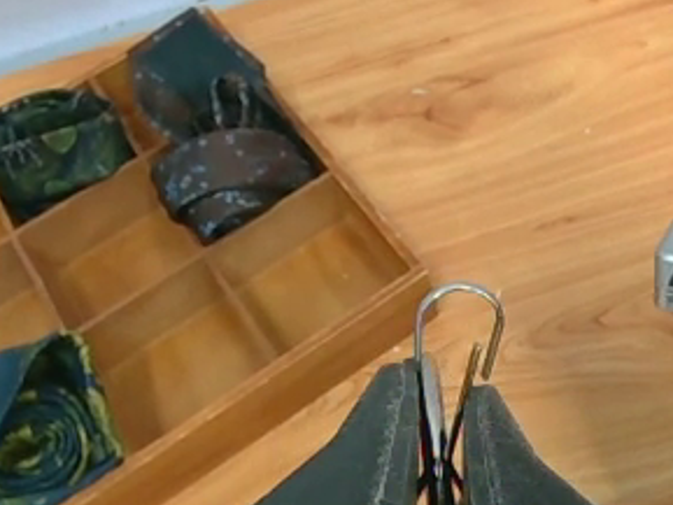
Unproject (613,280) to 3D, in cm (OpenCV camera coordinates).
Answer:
(15.4, 1.5, 49.3)

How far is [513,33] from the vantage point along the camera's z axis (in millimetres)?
605

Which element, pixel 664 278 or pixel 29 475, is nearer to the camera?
pixel 664 278

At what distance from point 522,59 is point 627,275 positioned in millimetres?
176

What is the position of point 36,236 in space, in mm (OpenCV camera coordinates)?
(-172, -9, 550)

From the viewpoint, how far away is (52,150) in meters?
0.535

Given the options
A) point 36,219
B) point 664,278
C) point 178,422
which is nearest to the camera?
point 664,278

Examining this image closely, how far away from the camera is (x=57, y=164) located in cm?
53.8

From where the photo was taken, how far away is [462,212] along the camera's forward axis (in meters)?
0.540

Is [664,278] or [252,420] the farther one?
[252,420]

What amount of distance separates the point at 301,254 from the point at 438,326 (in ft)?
0.315

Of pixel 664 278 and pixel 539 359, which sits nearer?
pixel 664 278

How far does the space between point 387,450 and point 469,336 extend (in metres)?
0.398

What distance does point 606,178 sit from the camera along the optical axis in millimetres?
530

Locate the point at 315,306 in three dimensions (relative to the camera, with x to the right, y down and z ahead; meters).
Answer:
(-0.011, 0.031, 0.525)

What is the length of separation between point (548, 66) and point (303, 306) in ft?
0.738

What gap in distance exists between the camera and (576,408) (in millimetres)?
460

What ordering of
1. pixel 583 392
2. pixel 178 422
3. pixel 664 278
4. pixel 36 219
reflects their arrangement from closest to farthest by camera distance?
pixel 664 278
pixel 583 392
pixel 178 422
pixel 36 219

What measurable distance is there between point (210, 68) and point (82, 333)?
0.169 meters

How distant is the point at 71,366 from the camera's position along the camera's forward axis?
471 millimetres

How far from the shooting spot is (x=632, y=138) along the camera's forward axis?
21.24 inches

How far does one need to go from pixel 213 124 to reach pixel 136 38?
8.01 inches

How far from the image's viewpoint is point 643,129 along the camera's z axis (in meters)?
0.542
